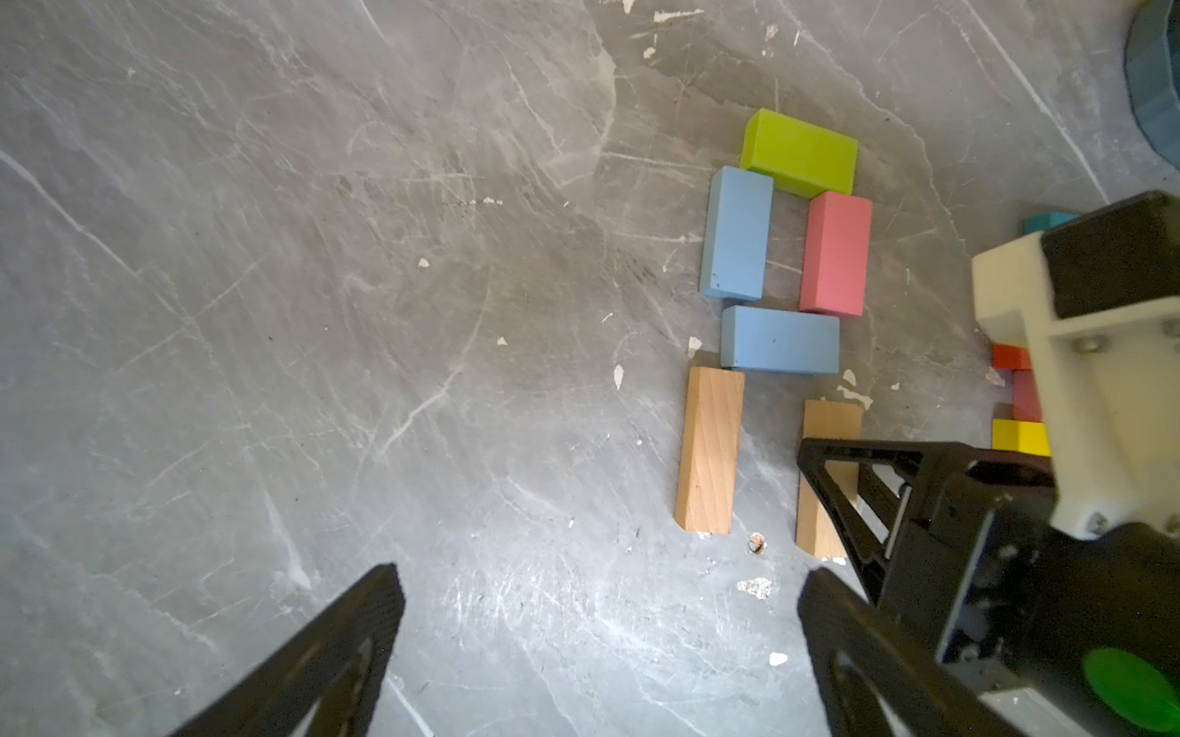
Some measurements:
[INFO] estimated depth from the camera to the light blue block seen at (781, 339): 0.212 meters
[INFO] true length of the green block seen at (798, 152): 0.064 meters
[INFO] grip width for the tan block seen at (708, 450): 0.028 meters
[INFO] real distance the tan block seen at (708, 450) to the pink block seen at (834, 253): 0.120 meters
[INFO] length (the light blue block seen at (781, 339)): 0.064 meters
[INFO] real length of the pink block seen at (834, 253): 0.061 meters
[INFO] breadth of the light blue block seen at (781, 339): 0.030 meters
